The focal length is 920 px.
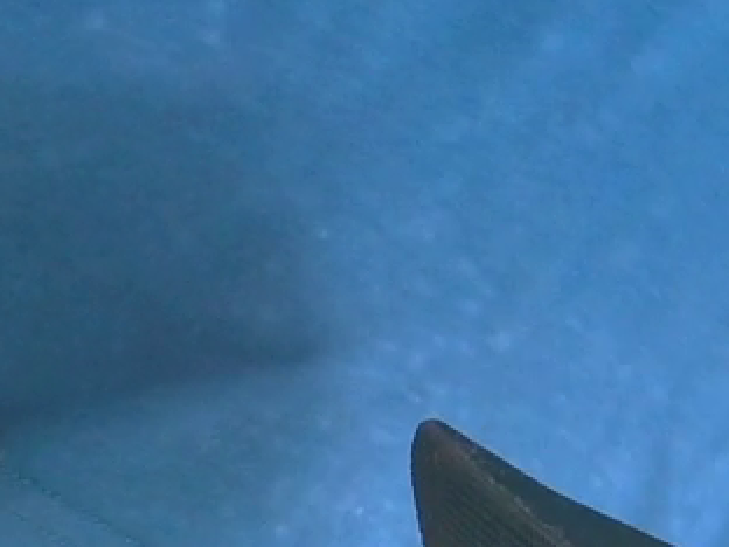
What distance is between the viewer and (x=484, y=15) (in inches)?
6.22

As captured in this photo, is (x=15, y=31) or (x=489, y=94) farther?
(x=489, y=94)

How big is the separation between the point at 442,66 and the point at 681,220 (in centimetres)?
7.2

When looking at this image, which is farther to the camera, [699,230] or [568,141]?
[699,230]

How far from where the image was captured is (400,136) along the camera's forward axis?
0.160m

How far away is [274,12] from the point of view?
140 mm

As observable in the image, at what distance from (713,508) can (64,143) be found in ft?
0.658

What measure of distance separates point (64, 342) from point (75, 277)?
12 mm

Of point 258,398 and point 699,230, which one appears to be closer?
point 258,398

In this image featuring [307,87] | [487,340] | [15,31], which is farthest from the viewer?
[487,340]

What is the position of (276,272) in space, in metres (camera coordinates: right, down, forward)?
(-0.015, 0.000, 0.159)

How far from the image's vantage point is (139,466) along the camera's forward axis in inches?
6.33

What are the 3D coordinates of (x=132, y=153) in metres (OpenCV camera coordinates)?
(-0.035, -0.018, 0.137)

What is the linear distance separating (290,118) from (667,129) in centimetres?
8.0

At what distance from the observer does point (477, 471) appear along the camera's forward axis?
0.118m

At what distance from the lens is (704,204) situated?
0.204 metres

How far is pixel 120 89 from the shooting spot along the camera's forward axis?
132mm

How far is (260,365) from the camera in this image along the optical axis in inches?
6.51

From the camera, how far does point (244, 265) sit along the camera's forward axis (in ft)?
0.507

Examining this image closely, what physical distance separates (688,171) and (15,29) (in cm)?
13.5

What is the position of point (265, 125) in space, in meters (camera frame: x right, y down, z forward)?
(-0.016, -0.023, 0.146)

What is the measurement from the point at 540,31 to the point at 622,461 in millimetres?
112

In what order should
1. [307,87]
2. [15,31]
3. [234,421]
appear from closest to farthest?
[15,31] → [307,87] → [234,421]
